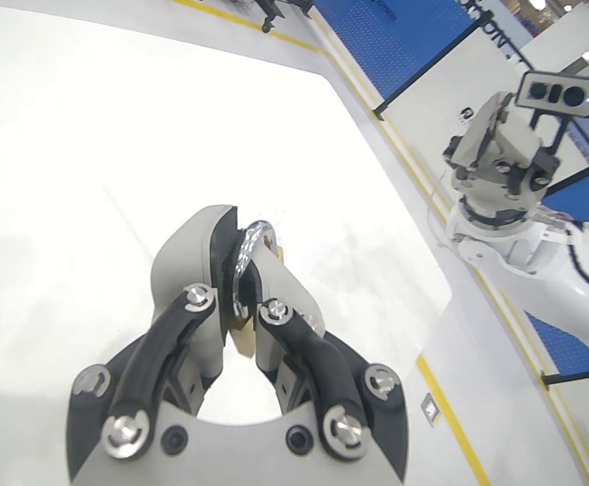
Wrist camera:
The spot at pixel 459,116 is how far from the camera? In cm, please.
276.5

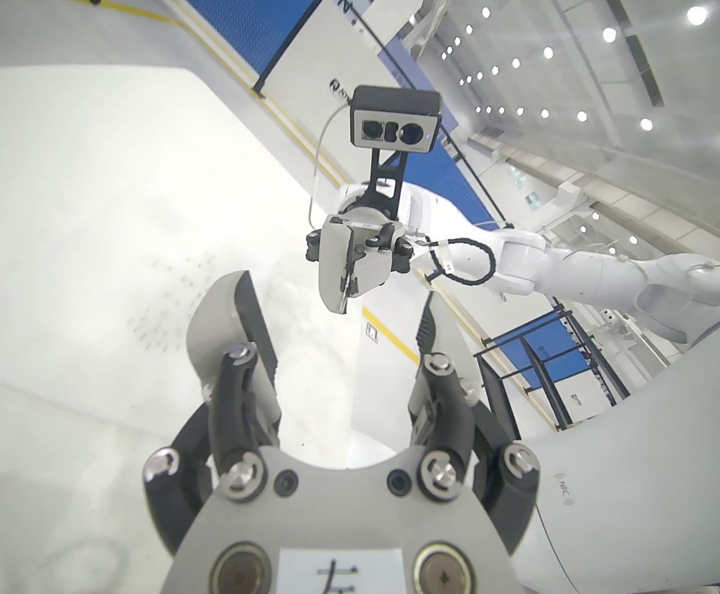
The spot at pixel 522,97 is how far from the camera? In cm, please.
533.8

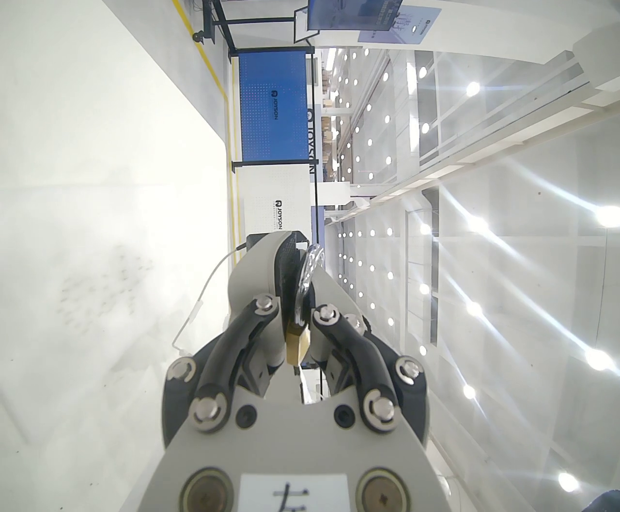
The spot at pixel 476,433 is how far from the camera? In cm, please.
474.0

